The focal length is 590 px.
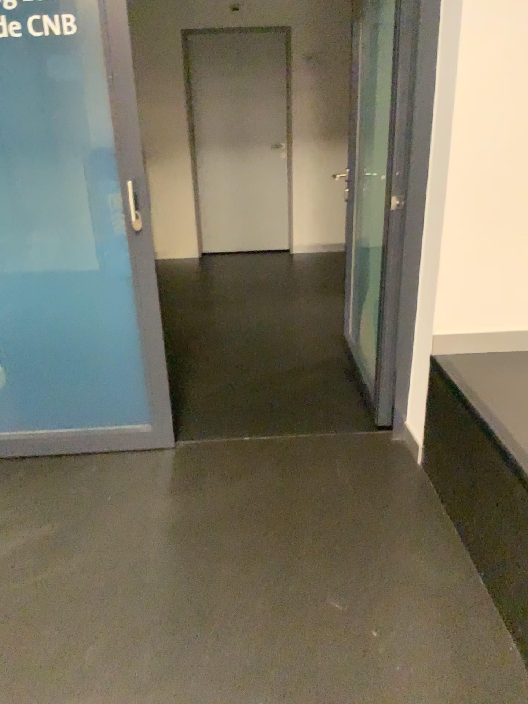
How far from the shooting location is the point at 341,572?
1.86 m

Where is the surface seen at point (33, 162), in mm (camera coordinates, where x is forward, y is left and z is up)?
(2105, 822, 651)

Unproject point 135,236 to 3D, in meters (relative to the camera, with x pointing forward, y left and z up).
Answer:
(2.16, 0.47, 0.40)

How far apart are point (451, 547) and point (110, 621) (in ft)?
3.60

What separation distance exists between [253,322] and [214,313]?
34 cm

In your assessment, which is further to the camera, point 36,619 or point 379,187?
point 379,187

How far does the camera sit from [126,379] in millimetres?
2459

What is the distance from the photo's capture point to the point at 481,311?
2.15 metres

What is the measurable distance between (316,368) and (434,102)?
1.73 meters

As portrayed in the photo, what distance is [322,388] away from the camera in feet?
10.2

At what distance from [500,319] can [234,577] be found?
131cm

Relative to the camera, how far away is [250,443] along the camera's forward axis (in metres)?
2.59

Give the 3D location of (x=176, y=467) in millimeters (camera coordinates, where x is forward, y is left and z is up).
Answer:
(2410, 356, -505)

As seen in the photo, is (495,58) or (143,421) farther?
(143,421)

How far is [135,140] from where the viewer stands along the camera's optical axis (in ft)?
6.73

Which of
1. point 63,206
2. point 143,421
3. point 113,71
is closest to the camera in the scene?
point 113,71

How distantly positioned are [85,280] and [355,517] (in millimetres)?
1350

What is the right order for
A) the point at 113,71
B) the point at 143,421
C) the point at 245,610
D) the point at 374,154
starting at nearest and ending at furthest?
the point at 245,610 → the point at 113,71 → the point at 143,421 → the point at 374,154

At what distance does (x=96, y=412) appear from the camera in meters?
2.65

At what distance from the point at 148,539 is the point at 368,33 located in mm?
2443

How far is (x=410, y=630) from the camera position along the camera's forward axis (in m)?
1.66

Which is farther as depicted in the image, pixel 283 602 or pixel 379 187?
pixel 379 187

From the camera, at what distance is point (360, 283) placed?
318 centimetres
